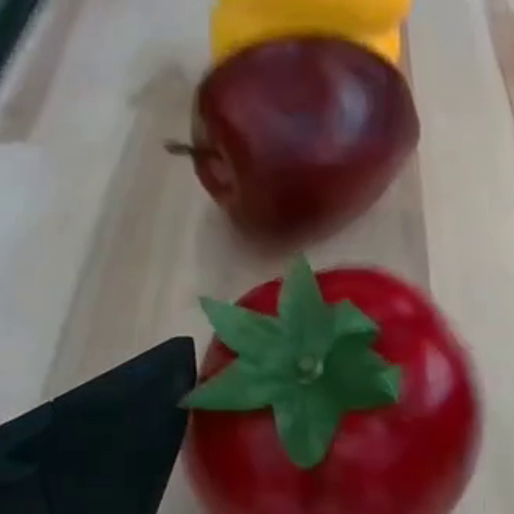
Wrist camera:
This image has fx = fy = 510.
Comparing closeness to the camera, which of these claims is a mistake: the yellow pepper at pixel (x=377, y=28) is nearer or the red tomato at pixel (x=356, y=510) is nearer?
the yellow pepper is nearer
Suppose the red tomato at pixel (x=356, y=510) were placed in the yellow pepper at pixel (x=377, y=28)'s spot. Would it appear smaller in the camera image than it does now?
yes
If this photo were turned upside down, which would then appear higher in it: the red tomato at pixel (x=356, y=510) or the yellow pepper at pixel (x=377, y=28)?
the red tomato
